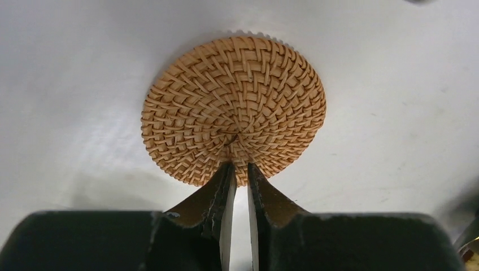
1. Determine whether the woven brown coaster located at x=235, y=108 is wider than 40 mm.
Yes.
2. Depth to the woven brown coaster located at x=235, y=108, please. (Unit: millimeters)
Around 122 mm.
